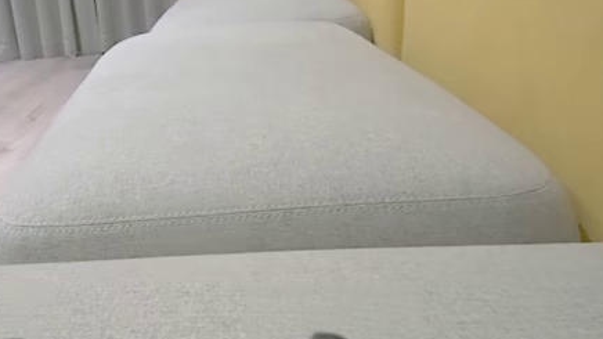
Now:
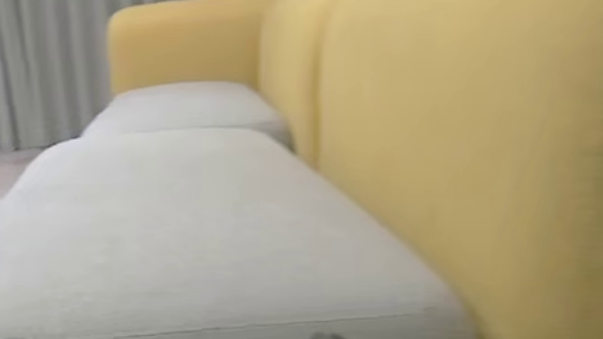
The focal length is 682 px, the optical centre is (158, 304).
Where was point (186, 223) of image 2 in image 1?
[268, 106]
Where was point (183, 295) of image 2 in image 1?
[269, 172]
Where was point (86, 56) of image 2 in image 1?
out of view
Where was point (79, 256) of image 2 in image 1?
[161, 137]
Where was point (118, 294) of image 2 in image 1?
[203, 171]
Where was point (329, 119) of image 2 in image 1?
[415, 10]
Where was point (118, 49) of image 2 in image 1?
out of view
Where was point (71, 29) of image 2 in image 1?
out of view
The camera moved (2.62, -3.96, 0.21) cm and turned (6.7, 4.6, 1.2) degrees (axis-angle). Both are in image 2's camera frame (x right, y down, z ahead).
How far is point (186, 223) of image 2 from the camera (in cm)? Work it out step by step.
Same point in image 1: (268, 106)
Lens distortion: small
Corrected for the turn = (268, 106) rotated by (-6.7, -4.6, -1.2) degrees = (207, 190)
Shift in y = 190 - 223 = -33 px
Pixels from centre = 190 - 304 = -114 px
Depth = (focal length * move down - pixels from centre * move ahead) / shift = (682 * (-3.96) - (-114) * 0.21) / (-33) = (-2700.72 - (-23.94)) / (-33) = -2676.78 / (-33) = 81.1 cm
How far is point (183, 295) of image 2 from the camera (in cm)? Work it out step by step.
Same point in image 1: (269, 172)
Lens distortion: small
Corrected for the turn = (269, 172) rotated by (-6.7, -4.6, -1.2) degrees = (210, 253)
Shift in y = 253 - 295 = -42 px
Pixels from centre = 253 - 304 = -51 px
Depth = (focal length * move down - pixels from centre * move ahead) / shift = (682 * (-3.96) - (-51) * 0.21) / (-42) = (-2700.72 - (-10.71)) / (-42) = -2690.01 / (-42) = 64.0 cm
